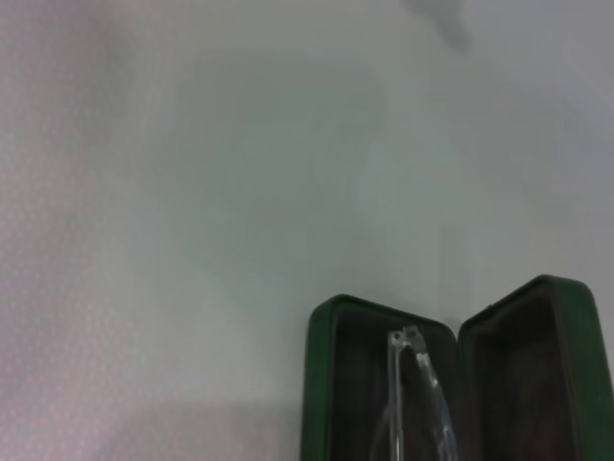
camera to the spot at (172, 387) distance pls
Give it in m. Approx. 0.19 metres.
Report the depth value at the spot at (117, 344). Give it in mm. Approx. 190 millimetres.
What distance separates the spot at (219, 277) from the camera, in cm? Approx. 22 centimetres.
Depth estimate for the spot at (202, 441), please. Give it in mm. Approx. 193 millimetres.
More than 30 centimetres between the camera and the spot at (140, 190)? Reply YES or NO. NO.
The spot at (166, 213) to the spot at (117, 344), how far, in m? Approx. 0.05 metres.
